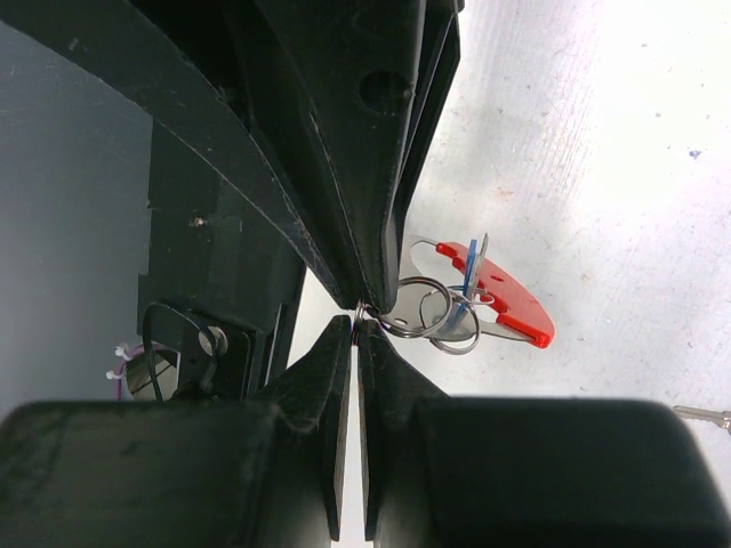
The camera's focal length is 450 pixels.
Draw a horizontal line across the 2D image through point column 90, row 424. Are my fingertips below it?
No.

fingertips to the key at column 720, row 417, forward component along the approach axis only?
About 3.4 centimeters, forward only.

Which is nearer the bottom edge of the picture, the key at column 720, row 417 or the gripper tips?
The key at column 720, row 417 is closer to the bottom edge than the gripper tips.

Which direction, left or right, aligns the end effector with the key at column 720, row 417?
Right, as far as I can tell.

